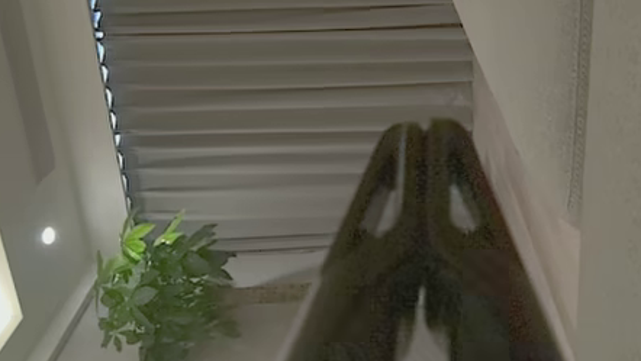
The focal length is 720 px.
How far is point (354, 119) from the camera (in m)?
4.026
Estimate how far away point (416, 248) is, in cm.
7.7
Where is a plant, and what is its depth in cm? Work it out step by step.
Pixel: (161, 280)
Edges: (98, 311), (223, 295)
Span in pixels = sqrt((223 - 98)**2 + (311 - 295)**2) = 126 px
True span ~ 57.9 cm
Depth = focal length * true span / span in pixels = 720 * 57.9 / 126 = 330.9 cm
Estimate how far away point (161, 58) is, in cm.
387.4
